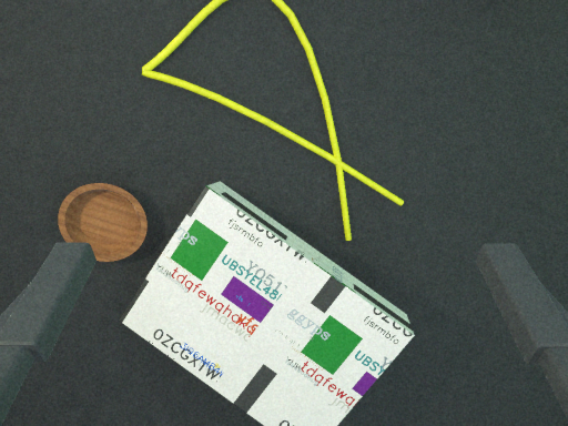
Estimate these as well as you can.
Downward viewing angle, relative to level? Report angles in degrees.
68 deg
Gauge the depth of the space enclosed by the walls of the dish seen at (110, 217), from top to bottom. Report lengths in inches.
0.5 in
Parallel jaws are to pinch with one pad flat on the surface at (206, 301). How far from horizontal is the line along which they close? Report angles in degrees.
71 deg
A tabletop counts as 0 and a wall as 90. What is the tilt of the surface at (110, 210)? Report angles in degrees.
0 deg
